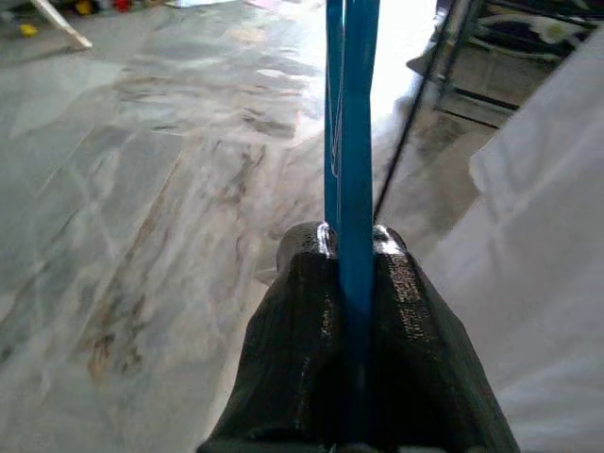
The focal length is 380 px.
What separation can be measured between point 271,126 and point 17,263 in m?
0.757

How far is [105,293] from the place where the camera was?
85.0 cm

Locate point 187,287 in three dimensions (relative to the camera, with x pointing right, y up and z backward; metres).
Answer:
(-0.257, -0.139, -0.866)

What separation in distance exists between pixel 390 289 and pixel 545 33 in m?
1.393

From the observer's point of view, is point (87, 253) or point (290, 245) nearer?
point (290, 245)

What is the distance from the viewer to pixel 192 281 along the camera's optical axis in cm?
87.5

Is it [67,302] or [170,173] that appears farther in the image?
[170,173]

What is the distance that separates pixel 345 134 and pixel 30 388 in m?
0.905

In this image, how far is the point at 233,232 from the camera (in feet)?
3.141

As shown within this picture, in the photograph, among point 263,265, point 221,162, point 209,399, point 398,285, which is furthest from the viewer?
point 221,162

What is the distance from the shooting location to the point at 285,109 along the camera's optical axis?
1261mm

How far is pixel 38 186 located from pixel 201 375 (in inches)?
27.32

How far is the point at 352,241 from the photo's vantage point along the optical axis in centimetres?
6.8

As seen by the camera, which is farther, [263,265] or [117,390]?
[263,265]

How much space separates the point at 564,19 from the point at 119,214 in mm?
1326

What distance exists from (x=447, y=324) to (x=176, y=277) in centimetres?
87.9

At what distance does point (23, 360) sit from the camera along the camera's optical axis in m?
0.763

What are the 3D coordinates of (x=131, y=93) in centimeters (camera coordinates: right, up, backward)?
(-56.7, 43.9, -127.7)

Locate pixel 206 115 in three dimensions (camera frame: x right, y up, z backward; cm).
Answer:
(-30.5, 35.1, -122.6)

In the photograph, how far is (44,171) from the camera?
3.454 feet

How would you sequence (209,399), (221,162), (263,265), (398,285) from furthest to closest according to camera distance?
(221,162) > (263,265) > (209,399) > (398,285)

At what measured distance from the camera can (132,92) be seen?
1.284 meters

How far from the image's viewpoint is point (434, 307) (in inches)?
2.46
